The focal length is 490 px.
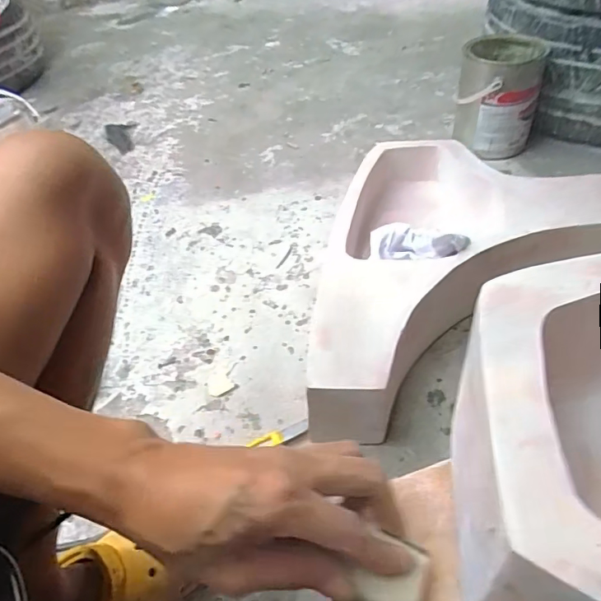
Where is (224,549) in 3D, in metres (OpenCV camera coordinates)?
(-0.038, 0.125, 0.244)

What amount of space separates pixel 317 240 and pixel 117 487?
0.751 metres

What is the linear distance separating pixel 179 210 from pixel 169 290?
25.6 centimetres

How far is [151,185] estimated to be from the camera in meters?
1.143

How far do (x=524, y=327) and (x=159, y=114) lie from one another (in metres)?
1.449

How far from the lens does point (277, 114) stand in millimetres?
1363

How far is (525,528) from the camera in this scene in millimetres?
178

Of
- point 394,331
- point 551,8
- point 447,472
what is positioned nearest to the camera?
point 447,472

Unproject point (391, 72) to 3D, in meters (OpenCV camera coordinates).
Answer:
(0.290, -0.728, 1.549)

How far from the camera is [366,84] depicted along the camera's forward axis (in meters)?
1.485

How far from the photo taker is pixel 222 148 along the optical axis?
4.210ft

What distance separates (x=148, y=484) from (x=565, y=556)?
0.610ft

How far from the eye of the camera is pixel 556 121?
1.082m

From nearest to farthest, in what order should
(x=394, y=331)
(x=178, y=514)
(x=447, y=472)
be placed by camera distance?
1. (x=178, y=514)
2. (x=447, y=472)
3. (x=394, y=331)

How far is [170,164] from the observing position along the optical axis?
1220mm

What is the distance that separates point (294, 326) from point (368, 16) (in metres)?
1.699

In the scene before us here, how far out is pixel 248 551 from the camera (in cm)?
24.6

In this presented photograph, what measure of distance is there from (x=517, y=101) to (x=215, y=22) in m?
1.626

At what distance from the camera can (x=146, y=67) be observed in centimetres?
175.8

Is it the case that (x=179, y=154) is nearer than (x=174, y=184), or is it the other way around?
(x=174, y=184)

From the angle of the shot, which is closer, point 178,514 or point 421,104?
point 178,514

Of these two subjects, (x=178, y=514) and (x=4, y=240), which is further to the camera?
(x=4, y=240)

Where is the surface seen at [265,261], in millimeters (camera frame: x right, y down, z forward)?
(-66, -74, 916)
